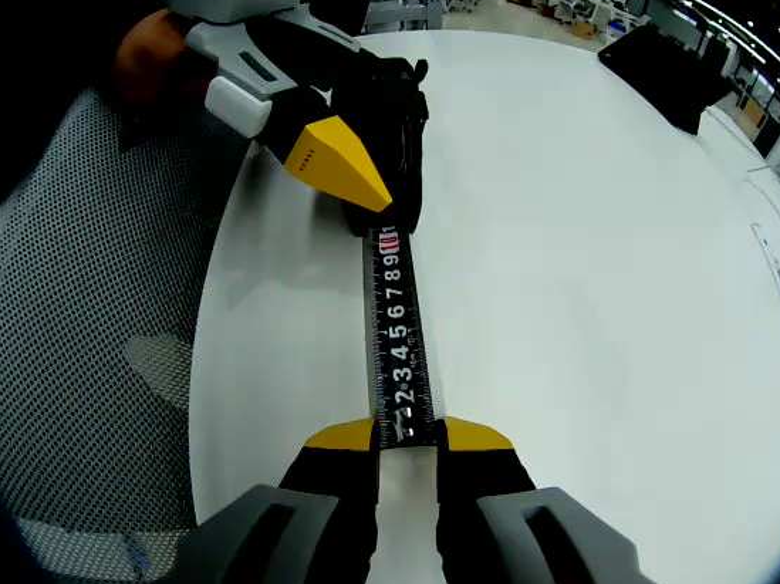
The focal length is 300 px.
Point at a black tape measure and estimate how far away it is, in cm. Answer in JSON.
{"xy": [404, 412], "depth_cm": 11.0}
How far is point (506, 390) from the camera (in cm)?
13.2
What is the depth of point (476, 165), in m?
0.20
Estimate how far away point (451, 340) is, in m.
0.14
